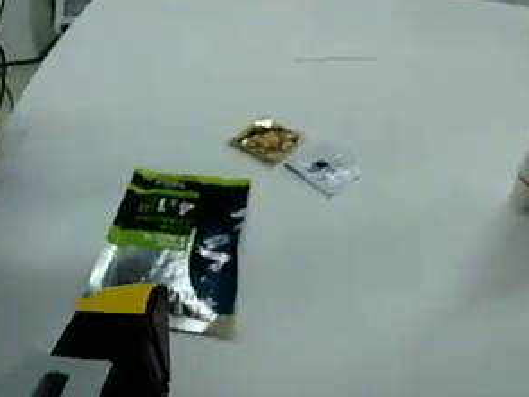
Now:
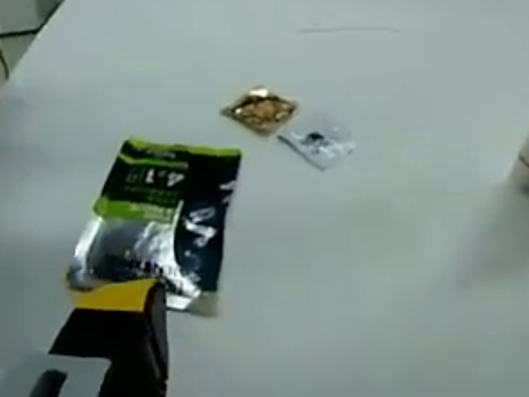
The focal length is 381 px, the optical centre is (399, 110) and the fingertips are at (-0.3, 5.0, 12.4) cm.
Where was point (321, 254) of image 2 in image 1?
[332, 277]
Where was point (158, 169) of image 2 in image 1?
[169, 199]
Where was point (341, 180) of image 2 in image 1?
[348, 206]
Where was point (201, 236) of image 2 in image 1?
[216, 262]
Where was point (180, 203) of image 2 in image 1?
[193, 230]
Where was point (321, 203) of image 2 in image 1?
[329, 230]
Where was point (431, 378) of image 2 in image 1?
[441, 392]
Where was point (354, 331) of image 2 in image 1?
[366, 349]
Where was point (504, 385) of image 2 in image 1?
[512, 396]
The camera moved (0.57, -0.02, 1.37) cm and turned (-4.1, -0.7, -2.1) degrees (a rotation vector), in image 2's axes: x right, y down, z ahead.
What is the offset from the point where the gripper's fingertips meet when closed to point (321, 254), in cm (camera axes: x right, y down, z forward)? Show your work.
Same point in image 1: (332, 277)
Lens distortion: large, but it has little effect on this depth
Corrected for the turn = (332, 277) rotated by (4.1, 0.7, 2.1) degrees = (333, 243)
Parallax in x = 333 − 321 = 12 px
Pixels from centre = 333 − 399 = -66 px
Depth = (focal length × move right − pixels from centre × move ahead) / parallax = (381 × 0.57 − (-66) × 1.37) / 12 = (217.17 − (-90.42)) / 12 = 307.59 / 12 = 25.6 cm
Right of the camera ≈ -5.6 cm
Down from the camera ≈ 10.3 cm
Offset = (right, down, depth) − fingertips = (-5.6, 10.3, 25.6) − (-0.3, 5.0, 12.4) = (-5.3, 5.3, 13.2) cm
Is that point where the fingertips would close? no
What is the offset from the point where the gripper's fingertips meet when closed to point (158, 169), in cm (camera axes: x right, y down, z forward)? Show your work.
Same point in image 1: (169, 199)
Lens distortion: too large to triangulate
Depth by eye ≈ 27.7 cm
Right of the camera ≈ -20.7 cm
Down from the camera ≈ 5.0 cm
Offset = (right, down, depth) − fingertips = (-20.7, 5.0, 27.7) − (-0.3, 5.0, 12.4) = (-20.4, 0.0, 15.3) cm
Is that point where the fingertips would close? no
